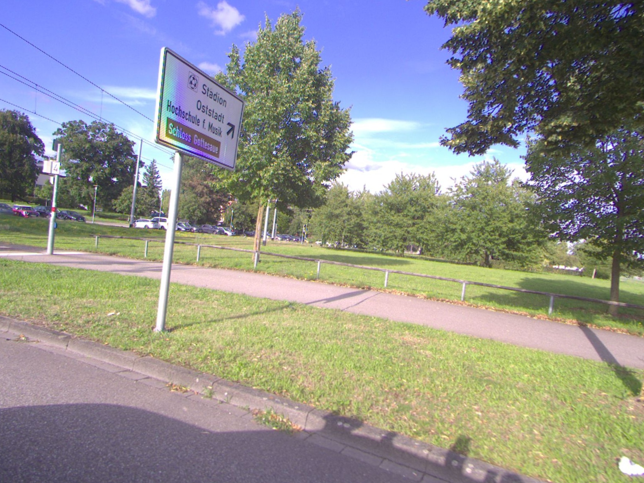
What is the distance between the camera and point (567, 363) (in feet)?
19.6

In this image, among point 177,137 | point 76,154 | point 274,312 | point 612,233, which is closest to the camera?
point 177,137

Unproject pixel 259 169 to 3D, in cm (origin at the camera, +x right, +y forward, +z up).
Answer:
(-230, 1533, 258)

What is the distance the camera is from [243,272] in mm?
13608

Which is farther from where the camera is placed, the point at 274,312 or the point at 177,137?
the point at 274,312

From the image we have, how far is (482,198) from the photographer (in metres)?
34.9

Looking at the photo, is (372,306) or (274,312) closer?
(274,312)

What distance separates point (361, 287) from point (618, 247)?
6.99 metres

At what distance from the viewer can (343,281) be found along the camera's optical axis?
1273cm

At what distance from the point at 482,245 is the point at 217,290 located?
3086cm

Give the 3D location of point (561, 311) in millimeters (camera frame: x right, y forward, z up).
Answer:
(6893, 11352, -1937)

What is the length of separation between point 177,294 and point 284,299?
7.23 ft

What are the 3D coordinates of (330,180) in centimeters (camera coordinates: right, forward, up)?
(35, 1648, 236)

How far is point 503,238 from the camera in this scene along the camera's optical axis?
3477 cm

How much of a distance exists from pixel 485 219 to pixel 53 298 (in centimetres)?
3333

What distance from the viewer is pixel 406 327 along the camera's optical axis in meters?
7.42

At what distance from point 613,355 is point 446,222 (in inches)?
1274

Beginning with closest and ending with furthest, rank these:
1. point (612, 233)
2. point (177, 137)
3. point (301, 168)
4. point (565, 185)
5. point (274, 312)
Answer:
point (177, 137) < point (274, 312) < point (612, 233) < point (565, 185) < point (301, 168)

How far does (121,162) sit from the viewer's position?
2881 inches

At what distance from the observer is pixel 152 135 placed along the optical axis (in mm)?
4956

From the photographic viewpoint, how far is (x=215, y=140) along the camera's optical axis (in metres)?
6.08

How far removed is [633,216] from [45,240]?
23001 mm

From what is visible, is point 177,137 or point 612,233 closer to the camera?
point 177,137
